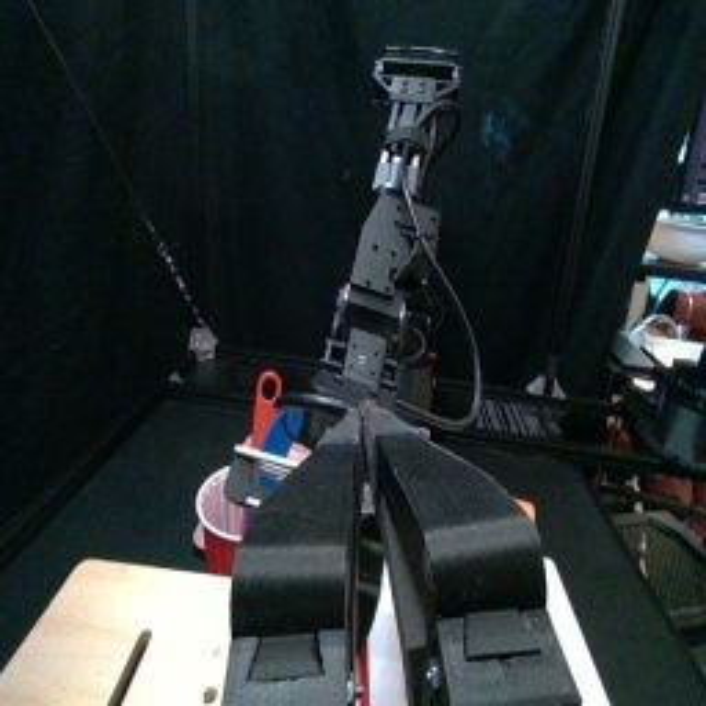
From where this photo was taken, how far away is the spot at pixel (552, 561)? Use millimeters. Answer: It's 521 mm away.
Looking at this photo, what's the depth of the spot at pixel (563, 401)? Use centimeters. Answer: The camera is 84.8 cm from the spot at pixel (563, 401).
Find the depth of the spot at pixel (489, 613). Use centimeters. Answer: Looks like 7.1 cm.
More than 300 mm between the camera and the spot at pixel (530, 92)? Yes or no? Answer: Yes.
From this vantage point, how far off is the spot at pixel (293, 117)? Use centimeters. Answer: Its depth is about 84.3 cm.
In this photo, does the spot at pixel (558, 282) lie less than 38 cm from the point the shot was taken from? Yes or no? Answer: No.
